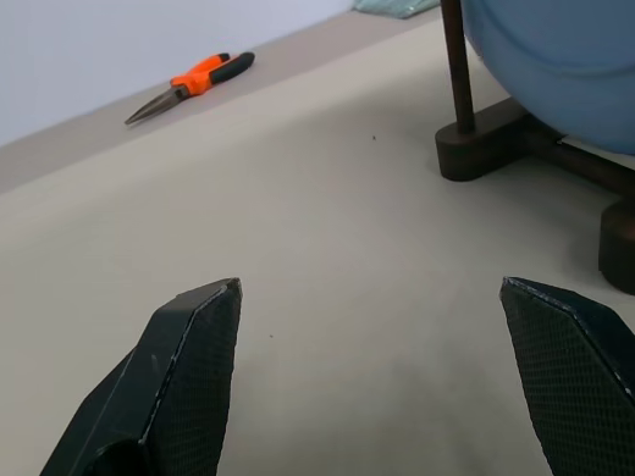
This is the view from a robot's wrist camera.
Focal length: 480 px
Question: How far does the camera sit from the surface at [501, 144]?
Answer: 21.0 centimetres

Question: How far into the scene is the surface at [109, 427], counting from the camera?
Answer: 6.0 centimetres

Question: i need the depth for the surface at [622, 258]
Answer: 13.5 centimetres

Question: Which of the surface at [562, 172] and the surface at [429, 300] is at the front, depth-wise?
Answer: the surface at [429, 300]

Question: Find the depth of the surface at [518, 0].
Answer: 15.1 centimetres

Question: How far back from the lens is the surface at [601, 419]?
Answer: 6.6 centimetres

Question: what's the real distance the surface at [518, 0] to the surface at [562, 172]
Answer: 7.6 centimetres

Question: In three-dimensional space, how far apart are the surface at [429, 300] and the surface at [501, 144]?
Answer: 9.4 centimetres

